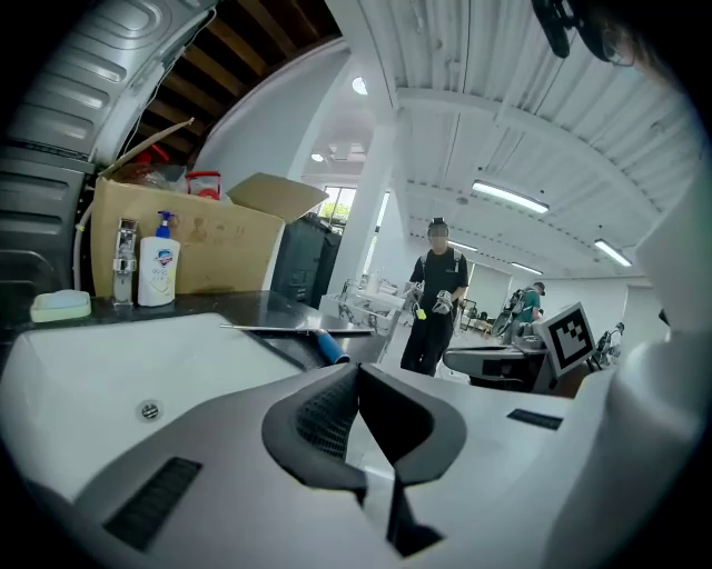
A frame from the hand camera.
Of point (200, 265) and point (215, 388), nearest the camera position is point (215, 388).
From the lens, point (247, 188) is about twenty-nine inches away.
The distance between the lens and point (295, 277) is fifty inches.
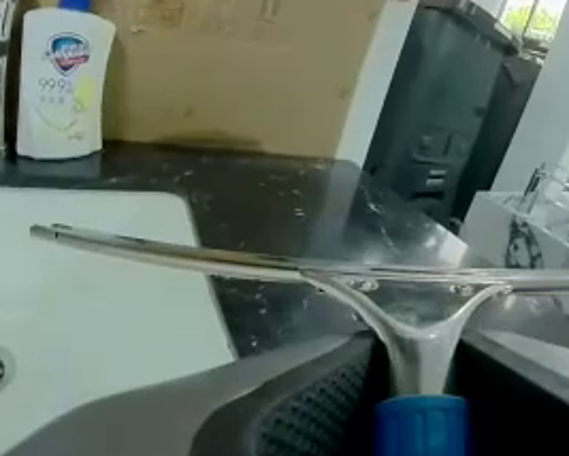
Of point (429, 3) and point (218, 54), nearest the camera position is point (218, 54).
From the lens, point (431, 433) is about three inches away.
The distance between the lens and point (339, 28) is fifteen inches.
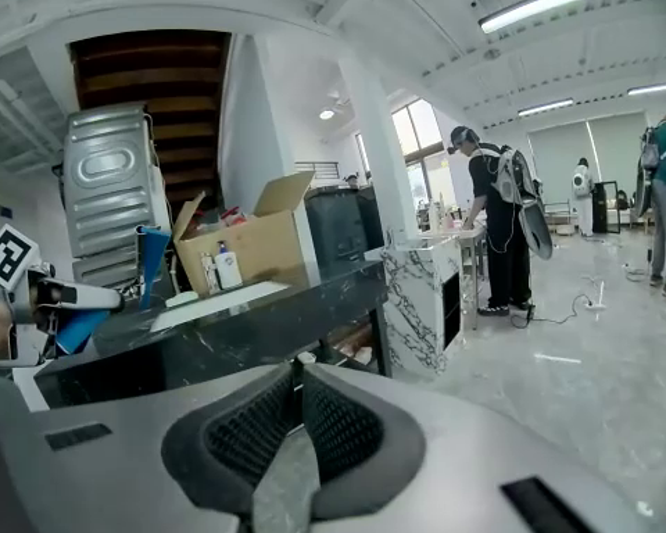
Of point (253, 175) and point (214, 153), nearest the camera position is point (253, 175).
From the lens, point (465, 107) is about one hundred thirty-five inches away.
The distance between the lens and point (451, 158) is one hundred sixty-six inches.
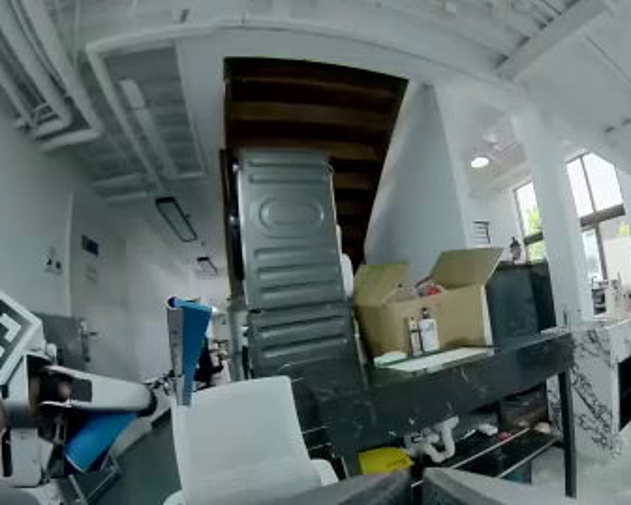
Of point (220, 447) and point (350, 183), nearest the camera position is point (220, 447).
From the lens, point (622, 256) is about one hundred thirty inches away.
The distance between the lens and point (169, 183) is one hundred twenty-one inches.
